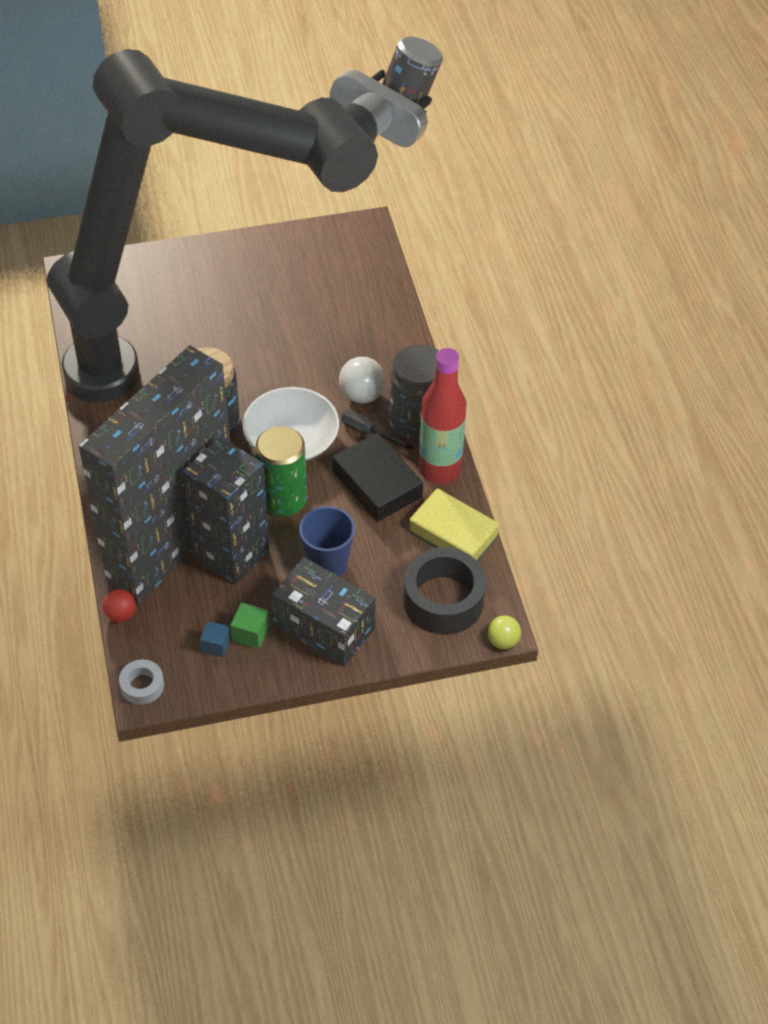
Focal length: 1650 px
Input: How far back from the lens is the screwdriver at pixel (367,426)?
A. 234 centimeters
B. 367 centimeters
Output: A
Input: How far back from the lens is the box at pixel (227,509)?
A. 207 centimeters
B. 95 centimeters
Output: A
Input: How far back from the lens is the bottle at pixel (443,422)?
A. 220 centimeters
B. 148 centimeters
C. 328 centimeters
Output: A
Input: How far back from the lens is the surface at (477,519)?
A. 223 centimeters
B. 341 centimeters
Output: A
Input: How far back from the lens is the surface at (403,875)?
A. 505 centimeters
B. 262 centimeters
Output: B
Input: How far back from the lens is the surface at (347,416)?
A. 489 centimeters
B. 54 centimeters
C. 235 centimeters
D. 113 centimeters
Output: C
